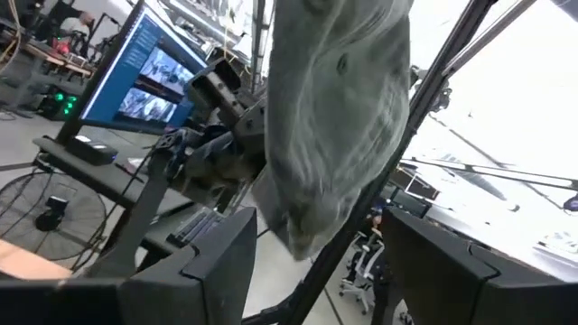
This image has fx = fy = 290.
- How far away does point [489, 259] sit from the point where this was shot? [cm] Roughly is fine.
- It's about 7 cm away.
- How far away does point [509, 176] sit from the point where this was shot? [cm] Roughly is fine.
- It's about 311 cm away.
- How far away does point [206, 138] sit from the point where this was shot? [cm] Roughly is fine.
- It's about 37 cm away.
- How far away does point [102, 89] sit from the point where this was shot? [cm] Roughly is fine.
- It's about 90 cm away.
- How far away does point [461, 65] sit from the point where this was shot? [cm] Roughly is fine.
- It's about 58 cm away.
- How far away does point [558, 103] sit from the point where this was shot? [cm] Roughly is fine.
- It's about 280 cm away.
